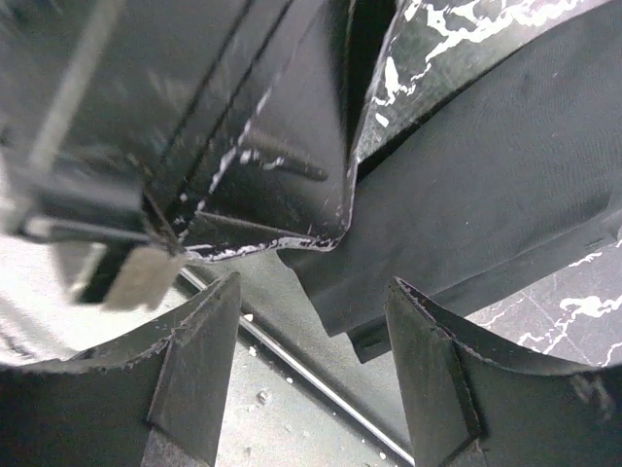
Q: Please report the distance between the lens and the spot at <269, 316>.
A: About 174mm
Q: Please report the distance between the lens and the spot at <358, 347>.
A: About 177mm
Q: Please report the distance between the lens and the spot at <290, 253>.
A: About 163mm
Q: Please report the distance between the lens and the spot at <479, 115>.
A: About 157mm
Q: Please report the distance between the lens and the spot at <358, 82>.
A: About 86mm
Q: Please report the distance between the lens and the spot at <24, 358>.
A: About 153mm
